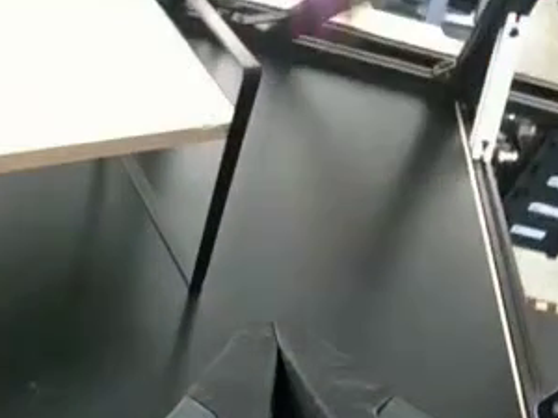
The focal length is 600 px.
* **range point (x=302, y=374) to point (x=84, y=86) (mm):** 280
* **point (x=84, y=86) depth value (mm):** 322
* **depth order point (x=112, y=335) vs point (x=428, y=106) - farther:** point (x=428, y=106)
* **depth at point (x=302, y=374) (mm):** 79
